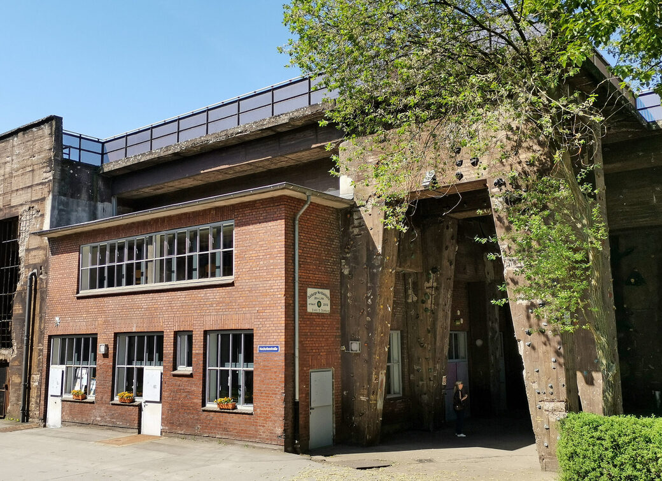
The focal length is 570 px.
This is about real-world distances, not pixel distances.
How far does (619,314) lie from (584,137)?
30.1ft

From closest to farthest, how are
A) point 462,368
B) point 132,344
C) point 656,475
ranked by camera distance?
point 656,475 < point 132,344 < point 462,368

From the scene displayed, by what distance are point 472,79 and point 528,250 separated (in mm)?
3288

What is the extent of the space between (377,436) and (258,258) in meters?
5.18

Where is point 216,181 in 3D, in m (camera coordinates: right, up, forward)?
(-3.84, 1.98, 18.97)

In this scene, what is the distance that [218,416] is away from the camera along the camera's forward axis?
44.0ft

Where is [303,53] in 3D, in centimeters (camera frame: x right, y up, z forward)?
(-59, 396, 1208)

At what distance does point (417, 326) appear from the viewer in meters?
16.6

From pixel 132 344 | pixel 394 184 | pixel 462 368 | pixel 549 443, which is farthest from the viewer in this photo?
pixel 462 368

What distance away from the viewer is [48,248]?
18.4 meters

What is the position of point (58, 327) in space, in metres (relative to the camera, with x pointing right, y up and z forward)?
(-8.36, -2.66, 17.45)

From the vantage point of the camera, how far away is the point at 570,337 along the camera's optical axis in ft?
36.5

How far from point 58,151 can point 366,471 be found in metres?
15.2

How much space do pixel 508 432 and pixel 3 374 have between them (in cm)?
1649

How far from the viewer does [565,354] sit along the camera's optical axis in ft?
36.1

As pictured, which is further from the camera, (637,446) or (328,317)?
(328,317)

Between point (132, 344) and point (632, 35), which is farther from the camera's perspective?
point (132, 344)

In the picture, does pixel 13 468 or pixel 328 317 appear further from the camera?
pixel 328 317

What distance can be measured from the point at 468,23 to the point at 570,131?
3.03 meters

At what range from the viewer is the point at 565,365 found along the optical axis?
10969 millimetres

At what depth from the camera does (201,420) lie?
45.0 feet

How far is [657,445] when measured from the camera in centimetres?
826

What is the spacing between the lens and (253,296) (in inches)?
523
